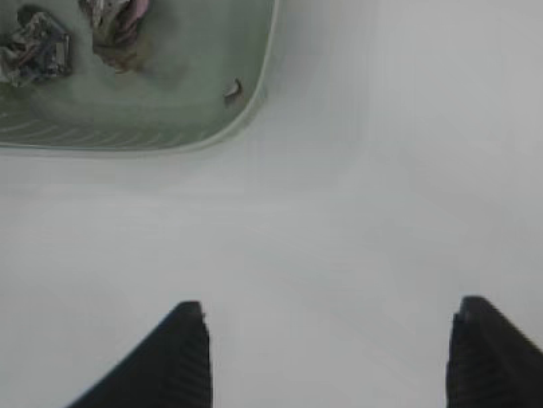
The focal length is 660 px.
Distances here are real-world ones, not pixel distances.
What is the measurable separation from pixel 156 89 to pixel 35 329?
5.16 inches

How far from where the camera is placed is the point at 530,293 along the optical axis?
0.316 metres

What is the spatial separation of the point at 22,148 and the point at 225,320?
0.463ft

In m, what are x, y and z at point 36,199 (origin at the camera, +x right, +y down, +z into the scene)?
(-0.114, -0.003, 0.337)

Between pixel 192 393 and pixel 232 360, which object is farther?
pixel 232 360

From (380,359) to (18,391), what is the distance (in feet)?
0.581

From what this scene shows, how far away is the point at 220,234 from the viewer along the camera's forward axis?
32.9cm

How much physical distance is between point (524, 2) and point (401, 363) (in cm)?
18.8

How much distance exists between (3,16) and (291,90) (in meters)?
0.143

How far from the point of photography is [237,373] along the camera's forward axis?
0.329 meters

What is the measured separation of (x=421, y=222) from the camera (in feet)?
1.051

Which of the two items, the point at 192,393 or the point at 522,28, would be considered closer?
the point at 192,393

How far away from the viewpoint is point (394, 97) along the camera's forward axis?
1.051ft

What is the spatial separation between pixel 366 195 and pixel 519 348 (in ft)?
0.753

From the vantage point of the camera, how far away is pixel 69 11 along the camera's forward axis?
13.02 inches

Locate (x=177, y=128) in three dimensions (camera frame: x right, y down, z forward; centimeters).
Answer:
(-4.6, -3.7, 32.7)

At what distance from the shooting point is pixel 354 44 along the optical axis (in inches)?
12.66

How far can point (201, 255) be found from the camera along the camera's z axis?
0.330m

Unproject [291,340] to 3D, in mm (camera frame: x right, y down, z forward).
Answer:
(10, 67, 327)

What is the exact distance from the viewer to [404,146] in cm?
32.0
